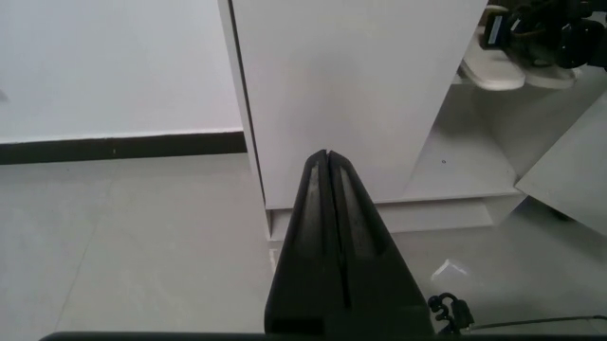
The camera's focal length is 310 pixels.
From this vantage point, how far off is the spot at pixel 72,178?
Approximately 762 millimeters.
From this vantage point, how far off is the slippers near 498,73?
Approximately 387 millimeters.
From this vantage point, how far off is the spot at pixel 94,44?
Approximately 589 millimeters.
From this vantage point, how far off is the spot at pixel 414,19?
Approximately 311 millimeters.
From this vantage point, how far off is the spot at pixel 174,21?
Approximately 564 millimeters.
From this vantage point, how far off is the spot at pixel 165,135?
Approximately 754 millimeters.
